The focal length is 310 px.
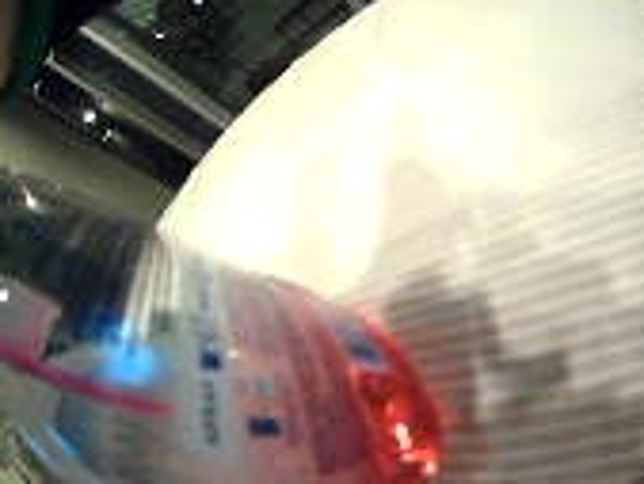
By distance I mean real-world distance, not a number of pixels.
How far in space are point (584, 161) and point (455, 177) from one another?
0.063 m

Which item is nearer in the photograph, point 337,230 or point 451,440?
point 451,440

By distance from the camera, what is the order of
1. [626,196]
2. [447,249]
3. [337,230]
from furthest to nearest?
[337,230] > [447,249] > [626,196]

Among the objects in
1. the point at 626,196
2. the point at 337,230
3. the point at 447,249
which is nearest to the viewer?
the point at 626,196

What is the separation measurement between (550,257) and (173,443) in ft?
0.408

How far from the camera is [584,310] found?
76 millimetres

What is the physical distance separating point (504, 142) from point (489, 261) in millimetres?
61

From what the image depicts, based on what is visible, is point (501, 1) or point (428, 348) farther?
point (501, 1)

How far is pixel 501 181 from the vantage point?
0.121m

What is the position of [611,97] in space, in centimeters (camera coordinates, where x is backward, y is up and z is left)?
(-8.9, 6.9, -12.8)

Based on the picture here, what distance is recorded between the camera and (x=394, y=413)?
3.28 inches

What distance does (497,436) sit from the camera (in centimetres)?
8.1

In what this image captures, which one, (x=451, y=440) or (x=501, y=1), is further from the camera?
(x=501, y=1)

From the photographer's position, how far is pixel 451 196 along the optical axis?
5.45 inches

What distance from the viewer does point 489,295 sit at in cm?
10.6

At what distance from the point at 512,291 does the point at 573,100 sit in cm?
10.0

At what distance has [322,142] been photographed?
0.255 metres

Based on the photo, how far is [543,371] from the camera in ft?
0.261

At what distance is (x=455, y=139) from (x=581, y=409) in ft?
0.462

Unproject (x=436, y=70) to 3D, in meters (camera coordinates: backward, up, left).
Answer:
(-0.189, 0.123, -0.076)

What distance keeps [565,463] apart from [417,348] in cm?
7.4

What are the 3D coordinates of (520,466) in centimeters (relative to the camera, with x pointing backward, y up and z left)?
(-7.0, -7.6, -6.1)

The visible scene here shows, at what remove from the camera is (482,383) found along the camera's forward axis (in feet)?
0.310
